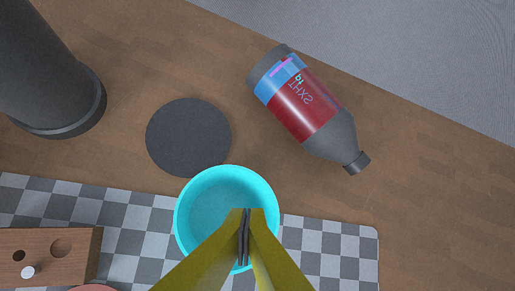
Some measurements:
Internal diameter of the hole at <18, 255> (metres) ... 0.01
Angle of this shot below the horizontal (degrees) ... 70
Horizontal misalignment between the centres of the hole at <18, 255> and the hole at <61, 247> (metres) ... 0.03
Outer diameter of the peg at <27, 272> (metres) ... 0.01
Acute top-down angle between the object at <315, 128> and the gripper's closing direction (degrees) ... 47
